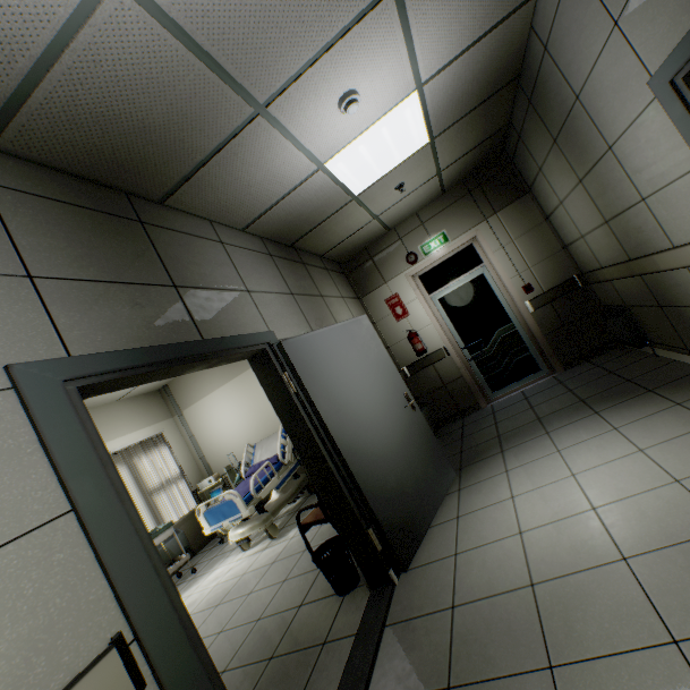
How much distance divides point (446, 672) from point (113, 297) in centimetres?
257

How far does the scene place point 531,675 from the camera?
5.26 ft

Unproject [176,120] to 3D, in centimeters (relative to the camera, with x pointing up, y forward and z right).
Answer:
(127, 207, -96)

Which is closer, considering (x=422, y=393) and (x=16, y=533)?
(x=16, y=533)

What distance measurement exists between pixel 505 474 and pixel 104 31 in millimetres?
4051

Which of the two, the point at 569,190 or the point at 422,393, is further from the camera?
the point at 422,393

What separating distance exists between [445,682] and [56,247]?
9.35 feet

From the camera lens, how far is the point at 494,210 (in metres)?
5.52

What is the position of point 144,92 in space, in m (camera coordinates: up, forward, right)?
(1.27, 1.83, -1.00)

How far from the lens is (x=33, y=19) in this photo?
4.50 ft

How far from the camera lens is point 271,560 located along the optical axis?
4.57 m

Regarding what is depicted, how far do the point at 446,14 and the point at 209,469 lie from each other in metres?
8.07

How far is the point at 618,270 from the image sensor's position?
3.81 meters

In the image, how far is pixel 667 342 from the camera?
3.76 m

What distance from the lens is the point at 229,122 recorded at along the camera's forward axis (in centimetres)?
227

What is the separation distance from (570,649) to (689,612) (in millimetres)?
510

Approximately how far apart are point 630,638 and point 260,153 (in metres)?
3.43

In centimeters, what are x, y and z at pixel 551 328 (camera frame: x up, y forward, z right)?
(26, 543, 313)

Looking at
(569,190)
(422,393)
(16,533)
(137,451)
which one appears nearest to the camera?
(16,533)

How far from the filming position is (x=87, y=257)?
1889 millimetres

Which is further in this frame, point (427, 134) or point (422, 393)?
point (422, 393)

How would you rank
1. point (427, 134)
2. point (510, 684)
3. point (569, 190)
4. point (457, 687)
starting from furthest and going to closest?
point (569, 190) → point (427, 134) → point (457, 687) → point (510, 684)

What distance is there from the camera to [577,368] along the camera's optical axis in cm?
520
